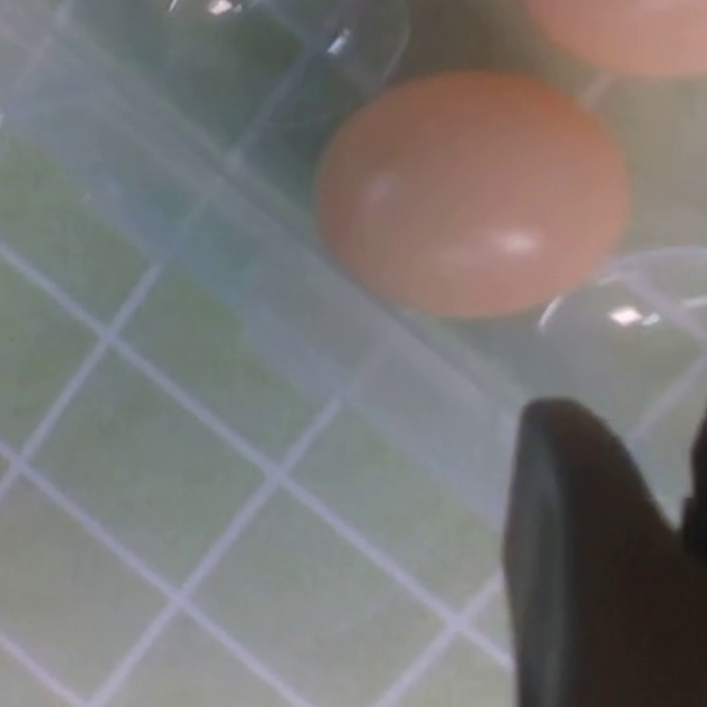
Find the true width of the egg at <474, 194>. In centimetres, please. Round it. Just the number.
5
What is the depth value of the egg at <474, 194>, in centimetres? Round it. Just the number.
19
